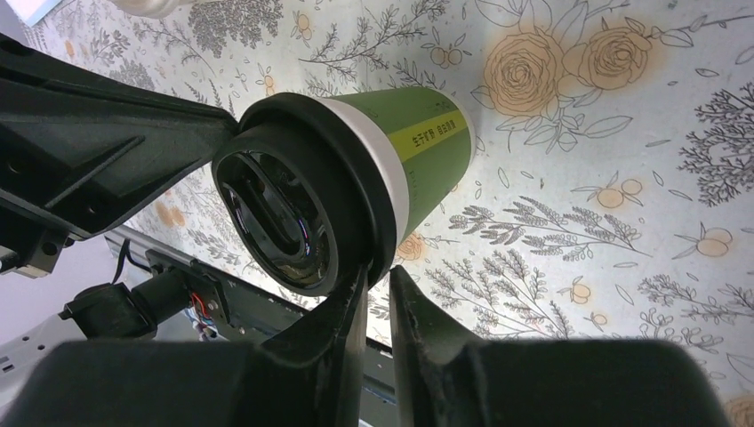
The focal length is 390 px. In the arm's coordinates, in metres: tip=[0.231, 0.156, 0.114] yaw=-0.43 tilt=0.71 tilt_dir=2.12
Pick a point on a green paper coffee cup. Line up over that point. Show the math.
Green paper coffee cup: at (339, 168)
Where the gripper would land: (378, 265)
Offset right in the image ≈ -0.013 m
Offset up in the image ≈ 0.039 m
Image right, in the arm's axes = (cos(yaw), sin(yaw)) = (cos(-0.43), sin(-0.43)) = (0.909, -0.417)
Image up, in the arm's axes = (-sin(yaw), cos(yaw)) = (0.417, 0.909)
Move = offset right × image right + offset up × image up = -0.013 × (0.909, -0.417) + 0.039 × (0.417, 0.909) = (0.004, 0.041) m
New position = tip + move = (0.231, 0.156) + (0.004, 0.041) = (0.235, 0.197) m
Length of the move = √(0.004² + 0.041²) = 0.041 m
Lined up before the move (within 0.02 m)? 0.041 ≥ 0.02, so no
